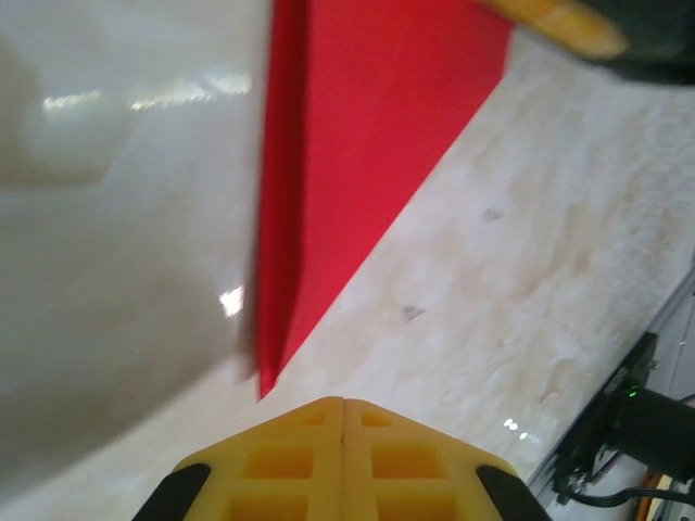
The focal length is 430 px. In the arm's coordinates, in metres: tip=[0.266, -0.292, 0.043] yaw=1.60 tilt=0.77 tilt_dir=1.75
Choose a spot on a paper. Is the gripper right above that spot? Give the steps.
Paper: pixel (369, 142)
Where the gripper would land: (273, 368)
Error right in the picture ≈ 0.035 m
Error up in the picture ≈ 0.056 m
Picture right, in the arm's axes = (cos(yaw), sin(yaw)) = (cos(1.60), sin(1.60)) = (-0.029, 1.000)
Picture up, in the arm's axes = (-sin(yaw), cos(yaw)) = (-1.000, -0.029)
Move = error right · picture right + error up · picture up = 0.035 · (-0.029, 1.000) + 0.056 · (-1.000, -0.029) = (-0.057, 0.033) m
Goal = tip + move = (0.266, -0.292) + (-0.057, 0.033) = (0.209, -0.259) m
Distance to move = √((-0.057)² + 0.033²) = 0.066 m
Lined up (within 0.02 m)? 0.066 ≥ 0.02, so no
